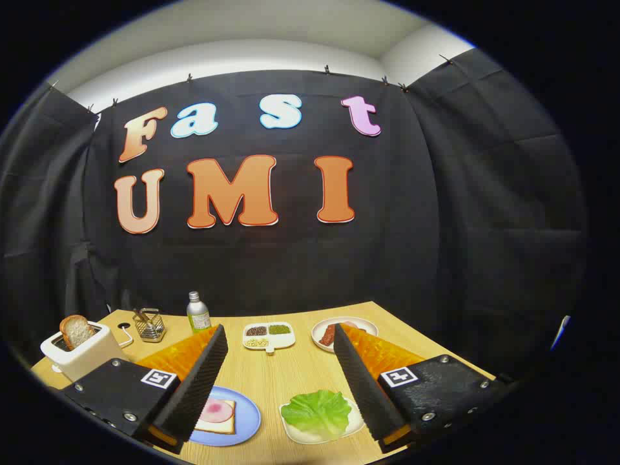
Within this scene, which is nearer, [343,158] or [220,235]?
[220,235]

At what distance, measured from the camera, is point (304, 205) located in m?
0.819

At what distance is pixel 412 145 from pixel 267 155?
0.695m

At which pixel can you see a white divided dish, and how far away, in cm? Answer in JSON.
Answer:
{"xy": [268, 336], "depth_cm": 55.0}

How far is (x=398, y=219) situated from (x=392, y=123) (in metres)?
0.552

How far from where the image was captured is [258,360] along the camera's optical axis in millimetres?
445

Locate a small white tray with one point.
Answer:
[291,428]

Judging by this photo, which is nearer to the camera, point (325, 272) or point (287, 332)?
point (287, 332)

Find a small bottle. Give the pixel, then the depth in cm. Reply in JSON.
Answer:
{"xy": [197, 312], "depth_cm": 47.5}

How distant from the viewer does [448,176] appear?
81.0cm

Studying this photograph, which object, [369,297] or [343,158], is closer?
[343,158]

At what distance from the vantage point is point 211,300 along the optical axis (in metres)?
0.782

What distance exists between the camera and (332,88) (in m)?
0.811

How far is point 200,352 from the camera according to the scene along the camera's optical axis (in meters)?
0.089

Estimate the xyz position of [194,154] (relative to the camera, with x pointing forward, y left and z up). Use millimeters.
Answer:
(733, 469, 383)

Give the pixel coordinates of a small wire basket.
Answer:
(149, 325)

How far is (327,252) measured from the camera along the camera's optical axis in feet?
2.790

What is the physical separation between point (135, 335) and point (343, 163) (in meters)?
1.083

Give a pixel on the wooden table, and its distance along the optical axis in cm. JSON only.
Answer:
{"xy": [289, 374], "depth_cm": 39.1}

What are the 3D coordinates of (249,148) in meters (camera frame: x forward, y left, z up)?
(0.767, 0.231, 0.390)

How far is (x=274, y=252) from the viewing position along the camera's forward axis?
813 mm

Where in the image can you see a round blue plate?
(246, 426)

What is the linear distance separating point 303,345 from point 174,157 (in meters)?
0.958
